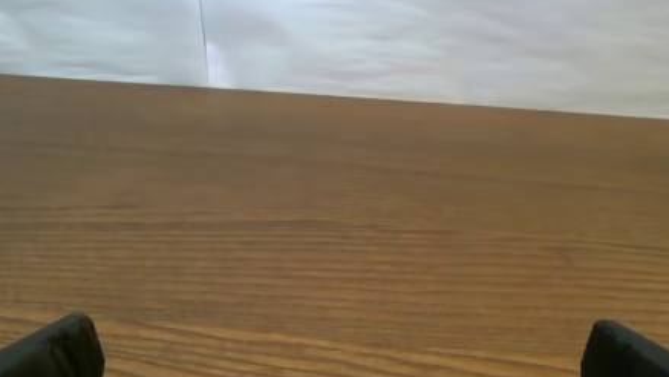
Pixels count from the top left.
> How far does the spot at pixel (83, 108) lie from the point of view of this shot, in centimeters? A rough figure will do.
About 59 centimeters.
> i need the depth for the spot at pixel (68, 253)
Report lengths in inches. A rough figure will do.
15 inches or so.
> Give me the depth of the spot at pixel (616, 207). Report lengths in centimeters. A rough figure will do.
I'd say 44 centimeters.
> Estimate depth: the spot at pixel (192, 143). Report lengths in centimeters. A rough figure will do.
It's 52 centimeters away.
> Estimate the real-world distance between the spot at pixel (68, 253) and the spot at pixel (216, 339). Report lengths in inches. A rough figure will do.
6 inches or so.
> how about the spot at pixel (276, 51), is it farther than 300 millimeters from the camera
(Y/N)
Y
